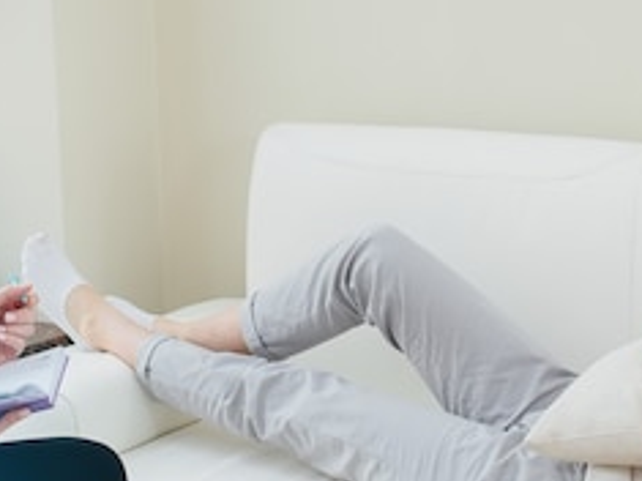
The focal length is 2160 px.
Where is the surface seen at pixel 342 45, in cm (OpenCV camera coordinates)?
(4, -36, 395)

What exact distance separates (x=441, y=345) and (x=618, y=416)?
454mm

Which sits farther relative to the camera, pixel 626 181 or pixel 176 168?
pixel 176 168

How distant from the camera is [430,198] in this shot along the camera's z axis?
3.55m

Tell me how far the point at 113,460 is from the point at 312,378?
73 cm

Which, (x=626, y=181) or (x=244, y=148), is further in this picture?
(x=244, y=148)

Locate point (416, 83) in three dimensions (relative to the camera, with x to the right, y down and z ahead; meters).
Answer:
(0.17, -0.28, 3.86)

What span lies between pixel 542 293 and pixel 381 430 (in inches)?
15.1

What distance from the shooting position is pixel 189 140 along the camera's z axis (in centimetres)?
419

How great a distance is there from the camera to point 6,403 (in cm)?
248

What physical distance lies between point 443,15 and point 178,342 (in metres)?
0.79

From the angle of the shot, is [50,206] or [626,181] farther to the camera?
[50,206]

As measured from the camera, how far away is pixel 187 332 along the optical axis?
3577 mm

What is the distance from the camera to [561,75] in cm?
369

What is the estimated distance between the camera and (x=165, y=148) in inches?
166

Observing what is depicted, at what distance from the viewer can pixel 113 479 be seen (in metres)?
2.65

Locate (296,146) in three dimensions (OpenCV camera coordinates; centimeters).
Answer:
(-4, -16, 375)

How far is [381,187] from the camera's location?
361 cm

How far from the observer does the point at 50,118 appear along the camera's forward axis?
3.95 meters

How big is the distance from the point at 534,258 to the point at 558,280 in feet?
0.18

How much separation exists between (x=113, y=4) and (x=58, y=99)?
0.24m
